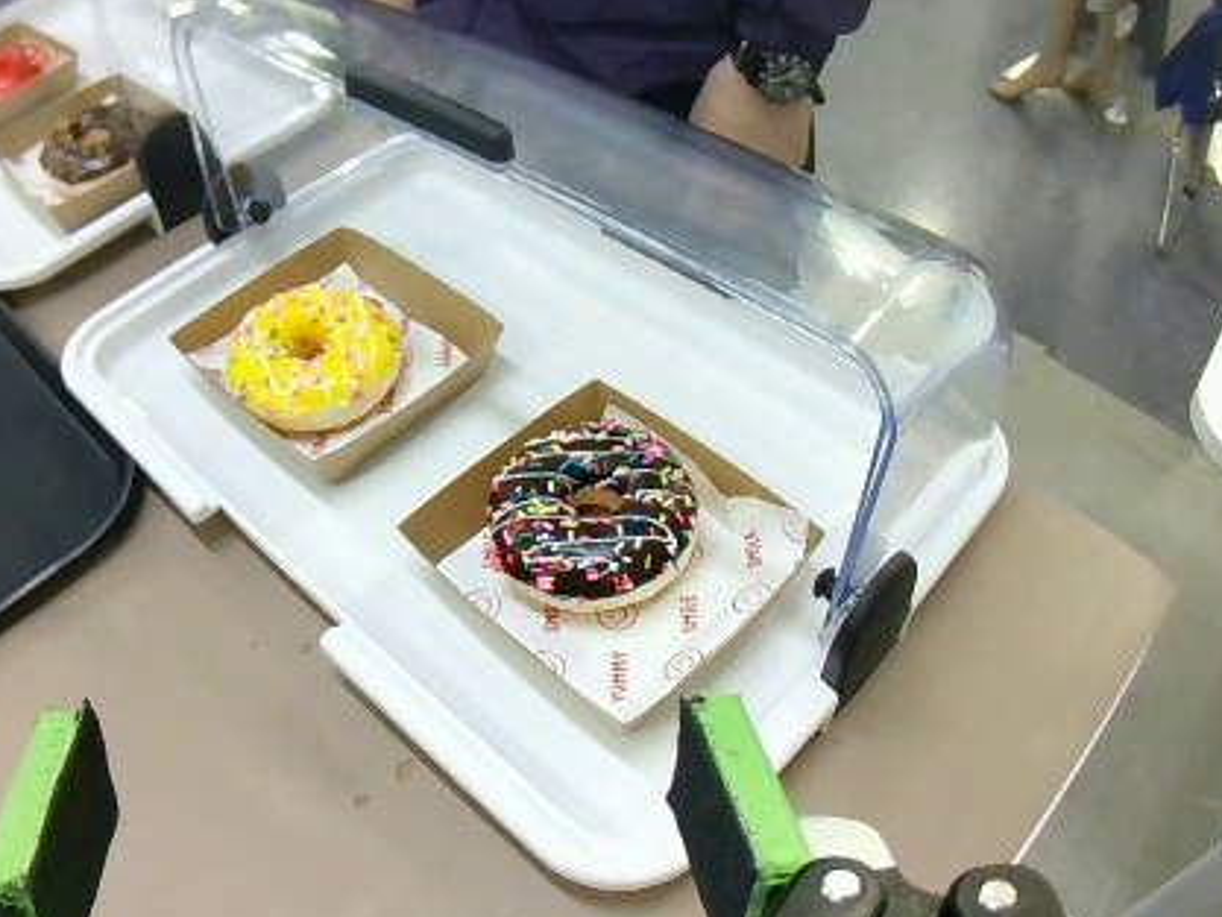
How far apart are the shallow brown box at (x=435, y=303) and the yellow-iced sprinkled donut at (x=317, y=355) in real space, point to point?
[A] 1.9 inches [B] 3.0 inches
B
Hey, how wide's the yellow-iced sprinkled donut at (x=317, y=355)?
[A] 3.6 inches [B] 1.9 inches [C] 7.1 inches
A
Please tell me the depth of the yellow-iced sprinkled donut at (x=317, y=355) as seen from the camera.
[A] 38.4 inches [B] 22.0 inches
B
